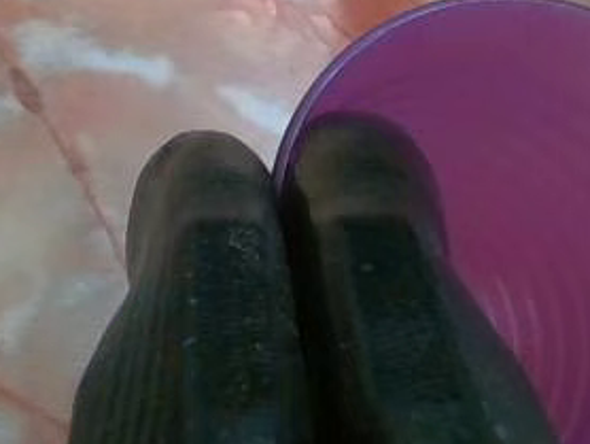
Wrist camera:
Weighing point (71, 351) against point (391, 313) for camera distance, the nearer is point (391, 313).
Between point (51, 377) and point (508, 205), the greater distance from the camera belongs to point (51, 377).
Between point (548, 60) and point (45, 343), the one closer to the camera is point (548, 60).
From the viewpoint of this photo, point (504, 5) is 4.8 in away.
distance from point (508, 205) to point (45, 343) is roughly 3.6 in
